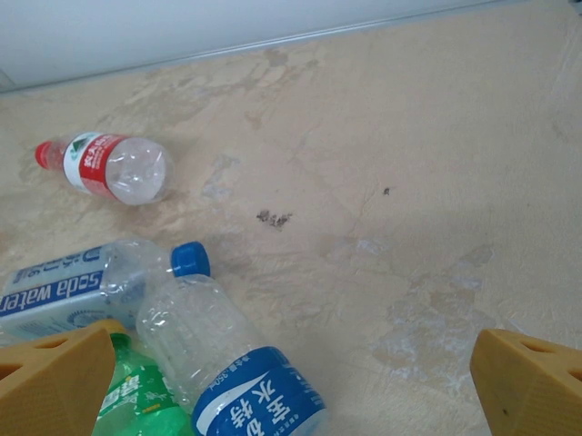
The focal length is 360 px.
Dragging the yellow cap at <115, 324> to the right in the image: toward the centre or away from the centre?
toward the centre
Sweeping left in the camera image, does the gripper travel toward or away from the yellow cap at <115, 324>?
toward
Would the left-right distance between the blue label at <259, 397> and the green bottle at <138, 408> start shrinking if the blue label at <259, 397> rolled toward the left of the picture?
yes
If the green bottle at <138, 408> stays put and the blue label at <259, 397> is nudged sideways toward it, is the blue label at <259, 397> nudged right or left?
left
